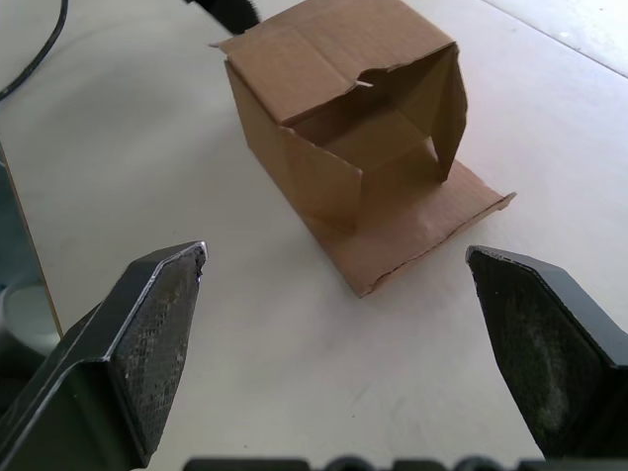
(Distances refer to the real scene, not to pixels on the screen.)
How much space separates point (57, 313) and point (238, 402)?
0.114m

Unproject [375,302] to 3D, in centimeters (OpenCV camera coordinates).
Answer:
(3.0, 3.3, 18.7)

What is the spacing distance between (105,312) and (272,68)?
0.532 ft

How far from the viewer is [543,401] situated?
0.233ft

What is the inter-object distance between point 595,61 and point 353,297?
232 millimetres

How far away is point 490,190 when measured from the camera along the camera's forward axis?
0.692ft

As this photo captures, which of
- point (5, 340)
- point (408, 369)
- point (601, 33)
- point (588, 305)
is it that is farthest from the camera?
point (5, 340)

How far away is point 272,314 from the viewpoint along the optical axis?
0.615 ft

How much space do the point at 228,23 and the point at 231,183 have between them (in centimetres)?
10.7

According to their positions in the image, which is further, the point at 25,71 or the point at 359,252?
the point at 25,71

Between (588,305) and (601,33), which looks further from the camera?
(601,33)

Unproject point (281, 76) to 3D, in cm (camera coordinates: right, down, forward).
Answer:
(-1.6, -7.9, 19.0)

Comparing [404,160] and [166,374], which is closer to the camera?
[166,374]

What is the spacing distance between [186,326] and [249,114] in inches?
5.90

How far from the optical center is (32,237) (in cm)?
22.9

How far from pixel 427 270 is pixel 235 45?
6.19 inches

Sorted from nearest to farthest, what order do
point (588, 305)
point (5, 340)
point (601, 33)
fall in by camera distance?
1. point (588, 305)
2. point (601, 33)
3. point (5, 340)

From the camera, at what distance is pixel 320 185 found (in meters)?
0.187

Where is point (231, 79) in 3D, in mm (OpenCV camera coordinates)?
(-45, -85, 209)

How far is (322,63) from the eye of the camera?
0.191 meters

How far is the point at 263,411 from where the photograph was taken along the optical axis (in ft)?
0.543

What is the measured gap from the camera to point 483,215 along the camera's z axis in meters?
0.200

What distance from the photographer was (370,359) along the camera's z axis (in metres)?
0.174
